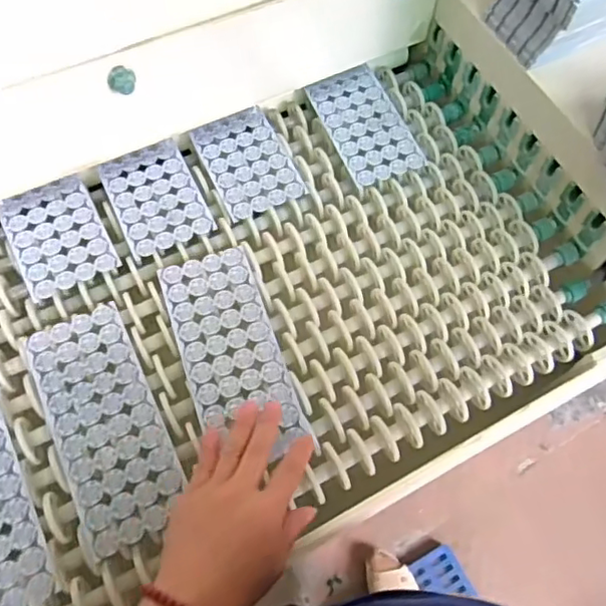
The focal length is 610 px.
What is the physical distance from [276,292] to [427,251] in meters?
0.162

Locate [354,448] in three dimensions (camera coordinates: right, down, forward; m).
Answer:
(0.045, 0.125, 0.529)

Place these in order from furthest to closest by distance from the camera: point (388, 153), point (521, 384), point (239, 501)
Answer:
point (388, 153)
point (521, 384)
point (239, 501)

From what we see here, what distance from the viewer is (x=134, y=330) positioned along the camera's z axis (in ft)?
1.863

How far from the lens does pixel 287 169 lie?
63.2cm

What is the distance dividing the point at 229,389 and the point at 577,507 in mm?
1235

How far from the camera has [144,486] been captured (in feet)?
1.637

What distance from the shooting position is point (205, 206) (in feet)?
2.005

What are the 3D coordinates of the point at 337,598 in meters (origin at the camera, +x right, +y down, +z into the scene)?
(0.076, 0.626, 1.320)

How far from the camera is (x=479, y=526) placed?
1347 millimetres

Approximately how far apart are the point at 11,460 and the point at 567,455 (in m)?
1.308

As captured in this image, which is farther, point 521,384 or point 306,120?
point 306,120

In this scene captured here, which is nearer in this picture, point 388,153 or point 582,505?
point 388,153

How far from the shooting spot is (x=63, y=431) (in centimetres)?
51.7

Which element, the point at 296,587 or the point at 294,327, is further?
the point at 296,587

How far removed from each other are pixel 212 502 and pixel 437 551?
1068mm

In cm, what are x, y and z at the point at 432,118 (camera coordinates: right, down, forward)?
(15.0, -21.2, 68.6)

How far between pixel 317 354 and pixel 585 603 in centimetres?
116.1

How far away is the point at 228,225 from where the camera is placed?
0.610 meters

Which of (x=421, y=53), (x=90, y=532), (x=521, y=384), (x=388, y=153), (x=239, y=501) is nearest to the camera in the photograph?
(x=239, y=501)

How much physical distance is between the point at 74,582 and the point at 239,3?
51.5cm

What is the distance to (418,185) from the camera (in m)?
0.635

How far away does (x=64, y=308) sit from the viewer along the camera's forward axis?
0.584 meters
